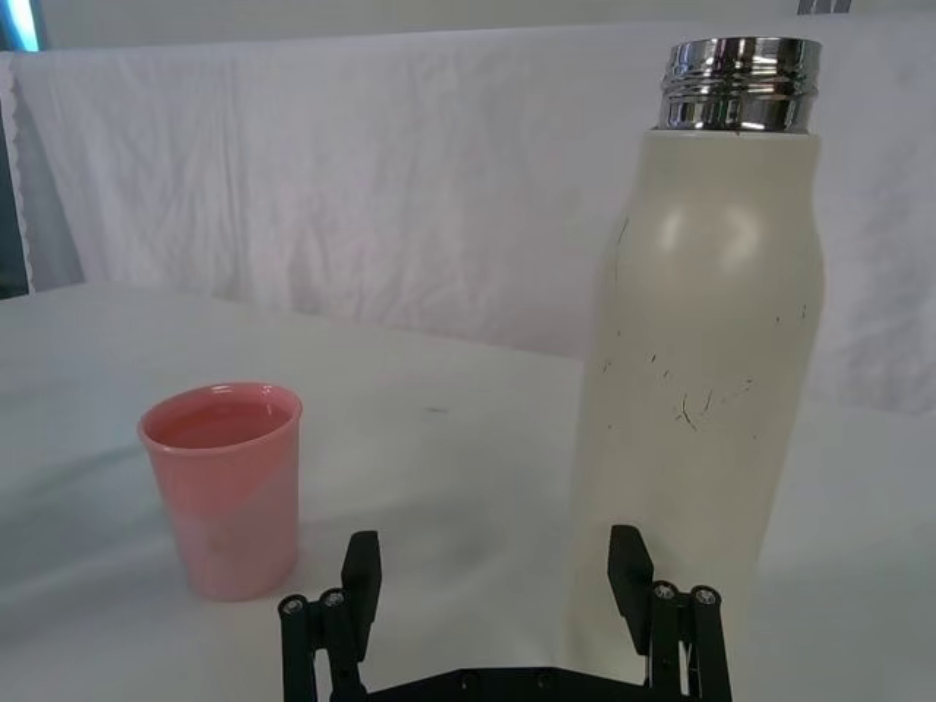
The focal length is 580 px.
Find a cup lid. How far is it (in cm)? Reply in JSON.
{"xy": [227, 484], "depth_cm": 23.6}
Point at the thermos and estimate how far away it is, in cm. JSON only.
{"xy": [705, 359], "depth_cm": 15.2}
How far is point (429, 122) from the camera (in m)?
0.615
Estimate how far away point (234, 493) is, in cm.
23.9
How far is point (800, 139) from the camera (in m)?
0.143
